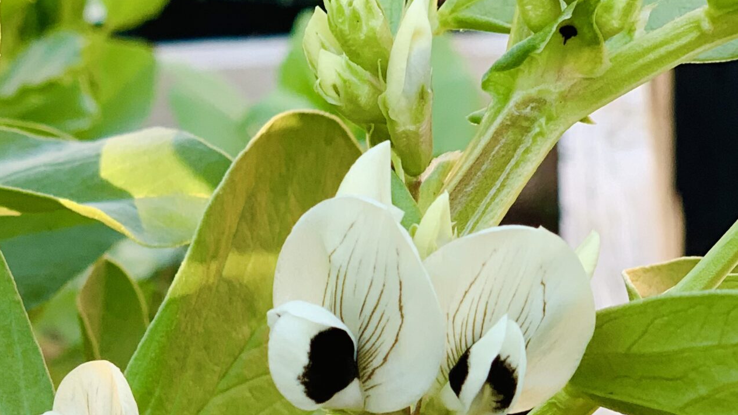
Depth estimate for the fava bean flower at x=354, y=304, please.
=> About 17.2 cm from the camera.
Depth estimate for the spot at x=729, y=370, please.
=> About 17.0 cm from the camera.
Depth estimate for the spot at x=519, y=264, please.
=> About 17.1 cm from the camera.
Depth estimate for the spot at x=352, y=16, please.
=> About 19.0 cm from the camera.
